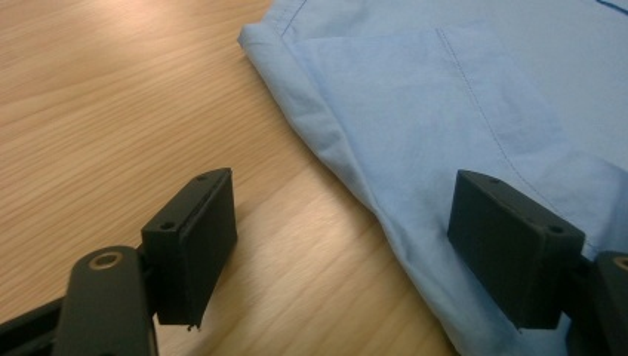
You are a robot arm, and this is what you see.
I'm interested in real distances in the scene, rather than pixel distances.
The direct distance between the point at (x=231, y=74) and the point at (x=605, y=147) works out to 145 mm.
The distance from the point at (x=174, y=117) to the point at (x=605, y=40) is 200 mm.
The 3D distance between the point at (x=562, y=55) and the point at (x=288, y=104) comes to 131 mm.
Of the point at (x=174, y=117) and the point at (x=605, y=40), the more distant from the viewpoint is the point at (x=605, y=40).
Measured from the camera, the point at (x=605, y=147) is 111 mm away.
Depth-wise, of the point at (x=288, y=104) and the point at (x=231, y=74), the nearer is the point at (x=288, y=104).
